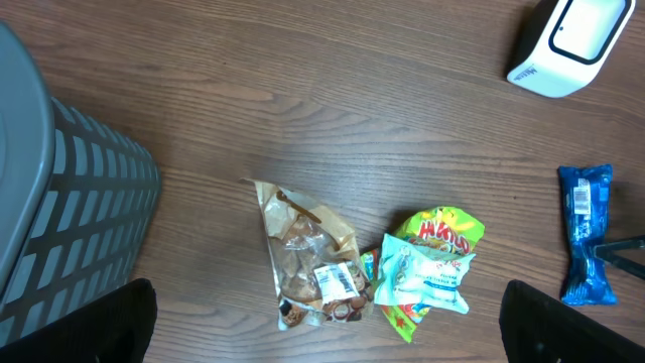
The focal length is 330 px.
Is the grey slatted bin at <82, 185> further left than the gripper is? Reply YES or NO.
YES
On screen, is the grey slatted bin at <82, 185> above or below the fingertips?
above
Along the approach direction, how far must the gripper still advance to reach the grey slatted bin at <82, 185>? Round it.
11 centimetres
